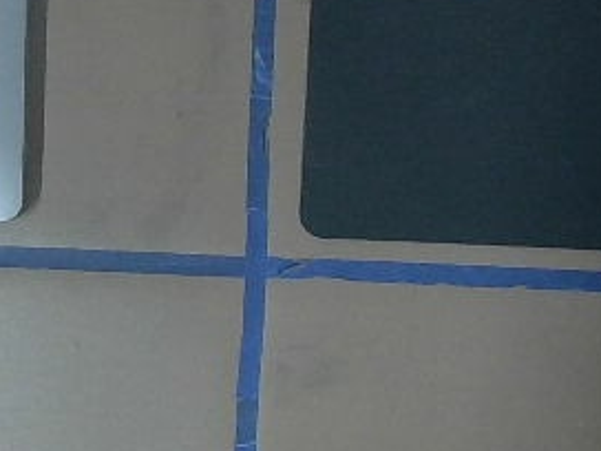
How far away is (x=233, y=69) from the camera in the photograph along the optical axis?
0.471 m

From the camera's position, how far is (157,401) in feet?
1.566

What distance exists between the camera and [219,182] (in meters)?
0.473

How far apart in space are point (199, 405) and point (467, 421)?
0.416 ft

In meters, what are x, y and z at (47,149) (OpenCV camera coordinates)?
(-0.115, -0.035, 0.469)

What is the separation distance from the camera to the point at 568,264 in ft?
1.585

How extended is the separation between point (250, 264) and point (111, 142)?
84 mm

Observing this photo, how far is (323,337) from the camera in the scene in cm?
47.9

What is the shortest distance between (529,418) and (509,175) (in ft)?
0.377

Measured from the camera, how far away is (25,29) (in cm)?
45.9

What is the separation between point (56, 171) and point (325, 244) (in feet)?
0.420

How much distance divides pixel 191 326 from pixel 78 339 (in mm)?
53

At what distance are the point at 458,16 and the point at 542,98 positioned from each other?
0.053 metres

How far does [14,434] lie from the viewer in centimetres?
47.5

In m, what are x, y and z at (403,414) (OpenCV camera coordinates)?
(0.049, 0.089, 0.483)

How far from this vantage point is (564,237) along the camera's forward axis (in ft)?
1.576

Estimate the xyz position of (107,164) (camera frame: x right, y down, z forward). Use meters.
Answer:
(-0.088, -0.028, 0.471)

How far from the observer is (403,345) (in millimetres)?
481
